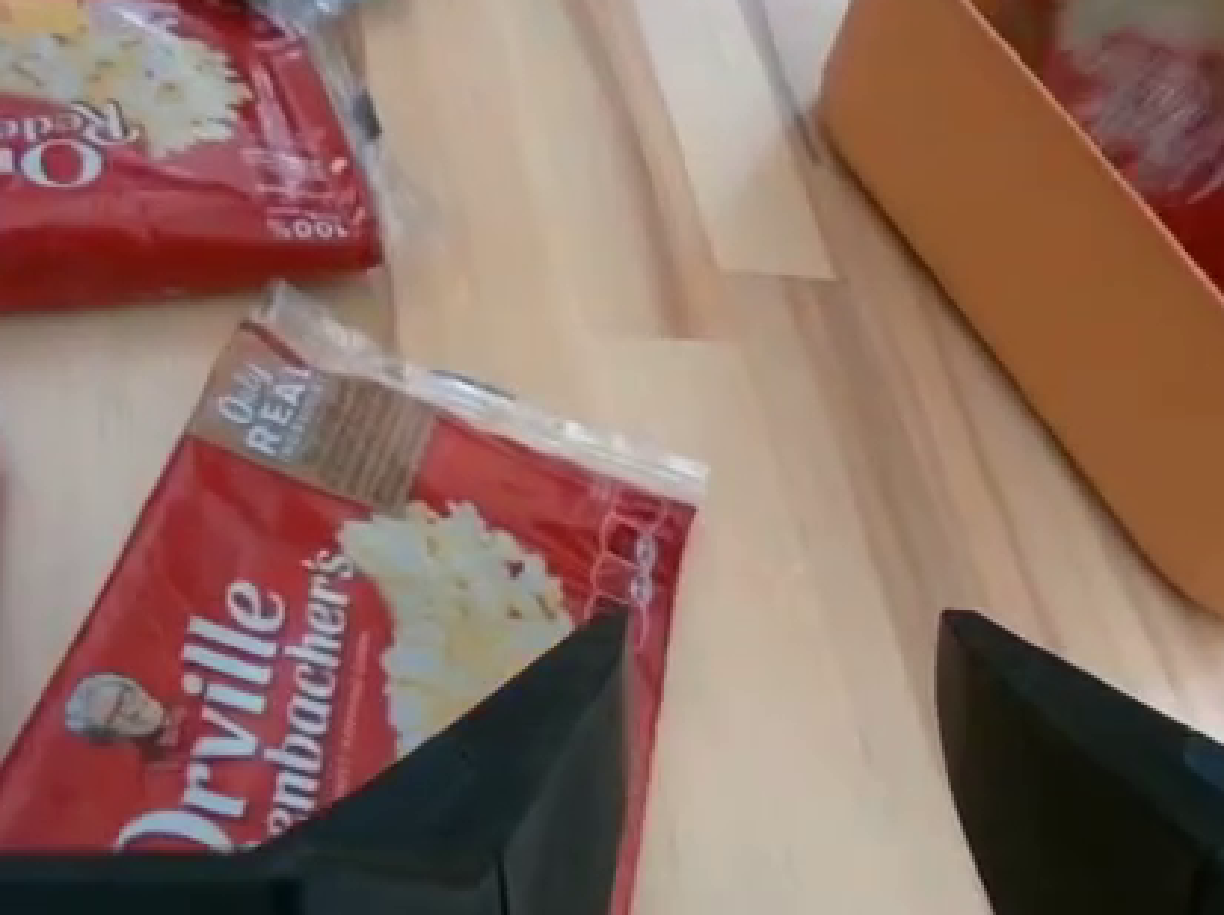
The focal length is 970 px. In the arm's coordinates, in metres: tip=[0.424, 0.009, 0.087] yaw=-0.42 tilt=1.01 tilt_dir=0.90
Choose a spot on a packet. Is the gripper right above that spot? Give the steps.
Packet: at (63, 137)
Where the gripper would land: (576, 845)
Error right in the image ≈ -0.127 m
Error up in the image ≈ 0.124 m
Image right, in the arm's axes = (cos(yaw), sin(yaw)) = (cos(-0.42), sin(-0.42)) = (0.913, -0.408)
Image up, in the arm's axes = (-sin(yaw), cos(yaw)) = (0.408, 0.913)
Move = error right × image right + error up × image up = -0.127 × (0.913, -0.408) + 0.124 × (0.408, 0.913) = (-0.065, 0.165) m
Goal = tip + move = (0.424, 0.009) + (-0.065, 0.165) = (0.359, 0.174) m
Distance to move = √((-0.065)² + 0.165²) = 0.177 m
Lined up (within 0.02 m)? 0.177 ≥ 0.02, so no
